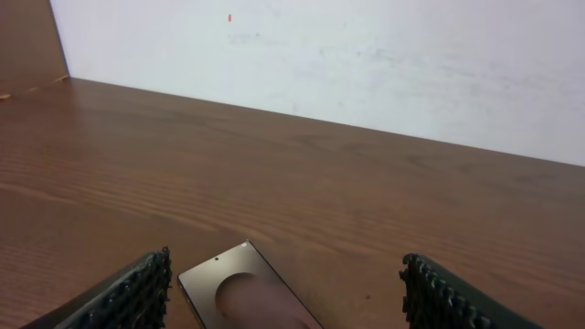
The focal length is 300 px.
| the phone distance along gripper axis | 11.1 cm |
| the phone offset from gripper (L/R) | Left: 4.7 cm |
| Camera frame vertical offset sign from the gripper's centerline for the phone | Down |
